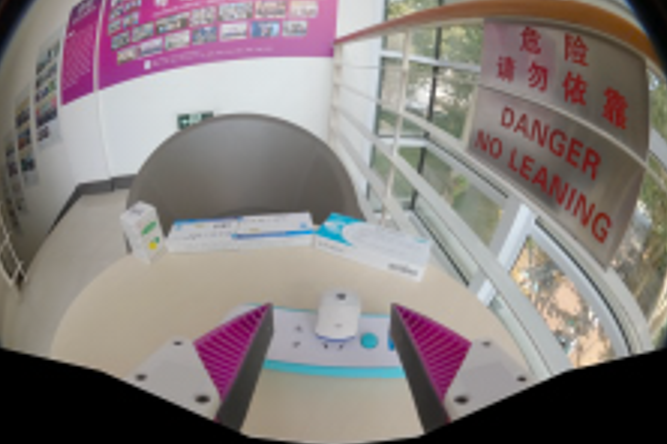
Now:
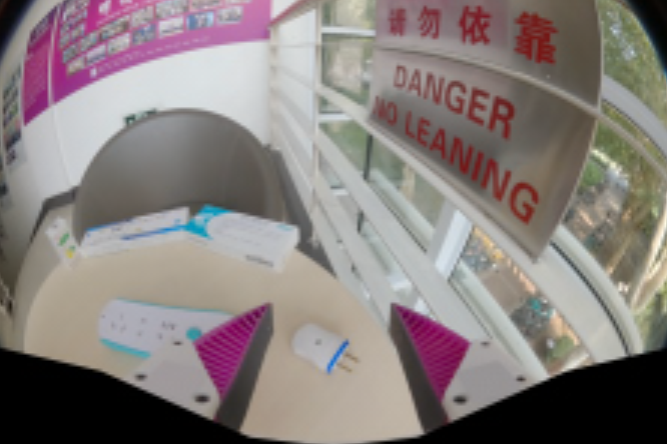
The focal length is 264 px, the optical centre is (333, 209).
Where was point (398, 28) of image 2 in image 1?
[506, 74]
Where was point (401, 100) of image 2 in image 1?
[506, 137]
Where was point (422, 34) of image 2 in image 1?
[530, 85]
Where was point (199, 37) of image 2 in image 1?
[263, 46]
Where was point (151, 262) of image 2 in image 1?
[275, 264]
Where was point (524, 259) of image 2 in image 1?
[598, 269]
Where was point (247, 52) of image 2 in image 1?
[311, 67]
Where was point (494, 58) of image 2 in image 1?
[588, 118]
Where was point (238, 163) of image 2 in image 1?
[316, 176]
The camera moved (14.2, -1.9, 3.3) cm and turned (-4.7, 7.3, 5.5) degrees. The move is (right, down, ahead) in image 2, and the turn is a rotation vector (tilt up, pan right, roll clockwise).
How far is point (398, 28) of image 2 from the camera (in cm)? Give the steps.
In image 1: (506, 74)
Lens distortion: too large to triangulate
Depth by eye ≈ 33.0 cm
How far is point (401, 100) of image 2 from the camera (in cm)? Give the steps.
In image 1: (506, 137)
Lens distortion: too large to triangulate
Depth by eye ≈ 38.0 cm
